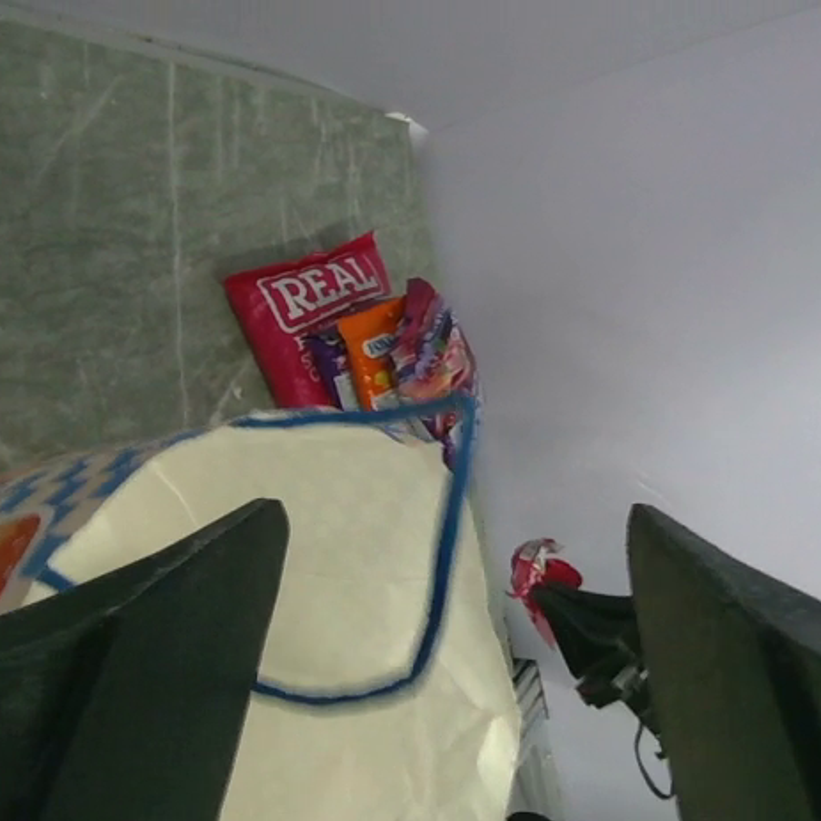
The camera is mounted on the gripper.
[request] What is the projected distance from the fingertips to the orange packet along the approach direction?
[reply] about 336 millimetres
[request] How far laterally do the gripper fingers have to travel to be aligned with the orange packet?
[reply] 97 millimetres left
